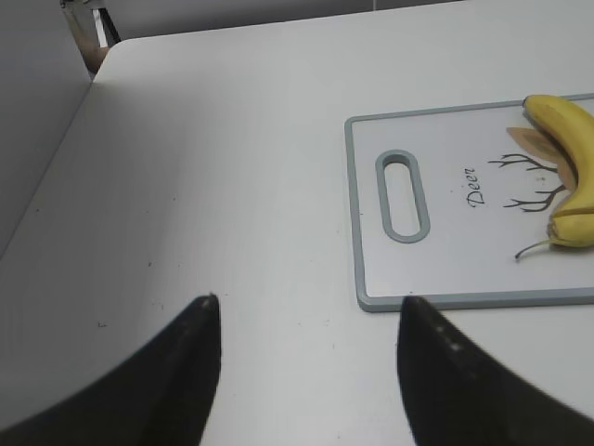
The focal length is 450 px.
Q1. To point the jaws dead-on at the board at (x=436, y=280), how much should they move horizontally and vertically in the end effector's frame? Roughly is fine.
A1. right by 4 inches, down by 4 inches

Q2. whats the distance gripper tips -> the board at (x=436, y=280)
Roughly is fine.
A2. 10 inches

